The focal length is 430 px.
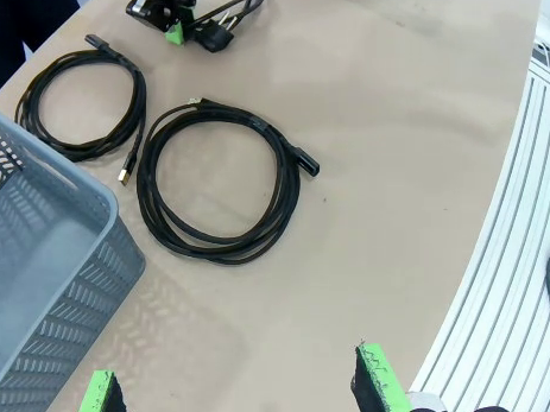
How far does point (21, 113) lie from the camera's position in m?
0.45

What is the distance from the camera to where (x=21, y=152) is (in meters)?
0.36

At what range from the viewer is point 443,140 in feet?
1.52

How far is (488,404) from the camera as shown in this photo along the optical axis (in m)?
0.49

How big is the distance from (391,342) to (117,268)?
0.838 feet

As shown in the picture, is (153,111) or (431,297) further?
(153,111)

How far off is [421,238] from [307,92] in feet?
0.67

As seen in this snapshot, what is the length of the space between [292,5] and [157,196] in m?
0.32

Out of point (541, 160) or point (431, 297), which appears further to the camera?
point (541, 160)

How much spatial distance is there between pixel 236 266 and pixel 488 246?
389mm

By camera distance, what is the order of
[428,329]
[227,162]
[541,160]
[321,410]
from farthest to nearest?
[541,160]
[227,162]
[428,329]
[321,410]

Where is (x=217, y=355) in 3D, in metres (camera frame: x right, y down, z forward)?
(-0.050, 0.135, 0.369)

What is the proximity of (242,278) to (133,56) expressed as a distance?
0.31 meters

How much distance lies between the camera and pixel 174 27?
1.537ft

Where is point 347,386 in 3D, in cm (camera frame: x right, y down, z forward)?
(6.8, 16.2, 36.2)

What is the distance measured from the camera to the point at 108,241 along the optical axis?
0.969 feet

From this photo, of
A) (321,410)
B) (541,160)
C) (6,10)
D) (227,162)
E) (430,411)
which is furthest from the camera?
(6,10)

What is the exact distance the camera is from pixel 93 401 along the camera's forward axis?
108 millimetres

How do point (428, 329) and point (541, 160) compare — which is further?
point (541, 160)

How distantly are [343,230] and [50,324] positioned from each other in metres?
0.28

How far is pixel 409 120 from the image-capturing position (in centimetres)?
47.2

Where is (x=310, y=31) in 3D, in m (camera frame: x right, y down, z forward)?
(0.048, -0.222, 0.518)

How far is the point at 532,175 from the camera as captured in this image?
61.9 cm
